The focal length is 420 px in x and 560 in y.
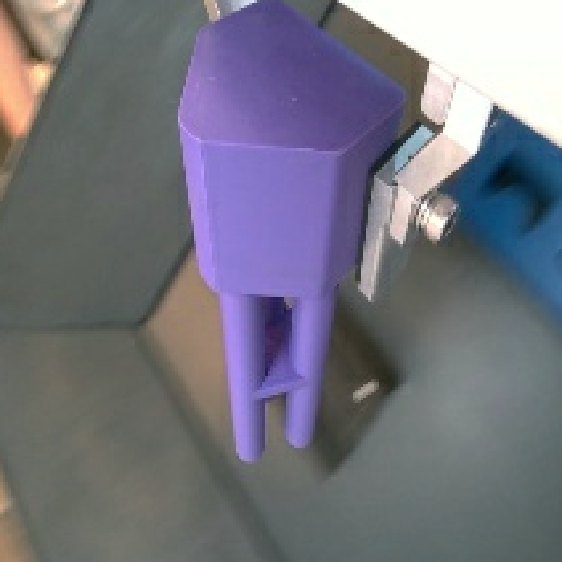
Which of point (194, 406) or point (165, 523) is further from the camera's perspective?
point (194, 406)

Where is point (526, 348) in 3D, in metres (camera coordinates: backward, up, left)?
(-0.384, -0.049, -0.235)

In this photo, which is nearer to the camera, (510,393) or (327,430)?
(510,393)

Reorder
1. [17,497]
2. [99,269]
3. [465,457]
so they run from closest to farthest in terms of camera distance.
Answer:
[465,457], [17,497], [99,269]

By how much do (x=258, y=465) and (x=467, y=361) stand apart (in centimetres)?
26.1

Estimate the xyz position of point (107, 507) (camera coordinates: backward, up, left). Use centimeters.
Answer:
(-48.8, -20.0, 20.4)

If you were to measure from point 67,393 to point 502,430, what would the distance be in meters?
0.513

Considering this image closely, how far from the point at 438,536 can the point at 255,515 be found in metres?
0.214

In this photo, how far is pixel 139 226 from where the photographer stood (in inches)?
21.32

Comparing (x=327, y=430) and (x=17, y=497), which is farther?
(x=17, y=497)

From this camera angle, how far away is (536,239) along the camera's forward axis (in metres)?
0.341

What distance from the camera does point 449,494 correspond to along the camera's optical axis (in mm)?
408

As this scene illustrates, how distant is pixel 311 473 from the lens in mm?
475

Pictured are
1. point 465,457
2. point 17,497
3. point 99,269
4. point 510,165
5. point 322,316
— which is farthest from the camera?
point 99,269

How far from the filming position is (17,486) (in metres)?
0.487

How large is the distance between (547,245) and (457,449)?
0.564 ft

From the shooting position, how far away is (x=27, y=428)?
0.517m

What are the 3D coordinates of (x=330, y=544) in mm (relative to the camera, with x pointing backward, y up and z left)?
(-461, -224, -56)

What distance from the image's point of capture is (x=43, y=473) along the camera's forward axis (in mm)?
496

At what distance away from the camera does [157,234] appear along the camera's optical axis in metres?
0.548

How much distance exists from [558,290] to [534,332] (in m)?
0.059

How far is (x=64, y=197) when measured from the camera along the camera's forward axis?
1.705 feet

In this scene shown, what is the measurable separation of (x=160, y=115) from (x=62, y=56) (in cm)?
11.1
